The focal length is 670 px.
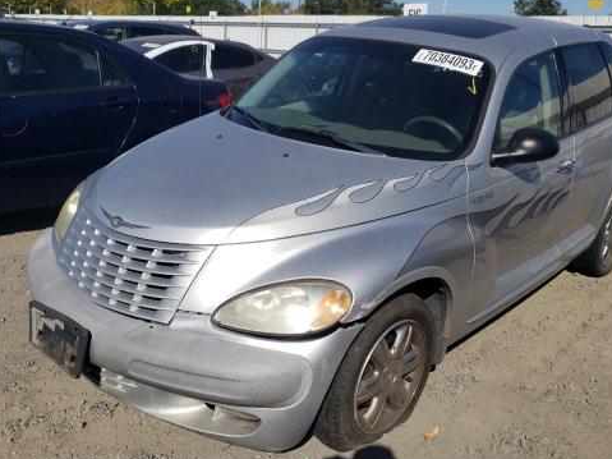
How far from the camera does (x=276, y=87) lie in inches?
160

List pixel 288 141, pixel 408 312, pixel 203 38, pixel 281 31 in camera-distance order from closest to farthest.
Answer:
1. pixel 408 312
2. pixel 288 141
3. pixel 203 38
4. pixel 281 31

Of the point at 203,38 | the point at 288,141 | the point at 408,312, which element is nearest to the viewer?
the point at 408,312

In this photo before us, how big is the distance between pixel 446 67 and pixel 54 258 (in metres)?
2.16

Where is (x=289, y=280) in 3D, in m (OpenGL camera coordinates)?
(-0.06, -0.19, -2.48)

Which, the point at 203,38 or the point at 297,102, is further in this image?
the point at 203,38

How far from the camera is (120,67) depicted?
549cm

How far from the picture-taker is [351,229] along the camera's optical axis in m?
2.67

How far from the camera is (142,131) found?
219 inches

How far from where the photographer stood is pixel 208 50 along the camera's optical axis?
9.71 meters

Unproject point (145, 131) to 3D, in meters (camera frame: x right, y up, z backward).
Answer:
(-1.33, 0.81, -5.59)

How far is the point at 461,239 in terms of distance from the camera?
9.96 feet

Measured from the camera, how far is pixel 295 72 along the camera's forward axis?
161 inches

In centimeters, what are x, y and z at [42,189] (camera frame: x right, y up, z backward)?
(-196, 30, -506)

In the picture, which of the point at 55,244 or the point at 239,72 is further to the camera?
the point at 239,72

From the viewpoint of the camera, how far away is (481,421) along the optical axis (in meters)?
3.18

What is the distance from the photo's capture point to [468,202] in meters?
3.08

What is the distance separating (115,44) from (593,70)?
12.1ft

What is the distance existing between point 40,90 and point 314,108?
2444mm

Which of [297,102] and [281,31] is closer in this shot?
[297,102]

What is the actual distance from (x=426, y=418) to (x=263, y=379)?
114 centimetres

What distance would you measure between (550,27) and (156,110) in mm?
3155

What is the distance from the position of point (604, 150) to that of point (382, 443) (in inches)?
101
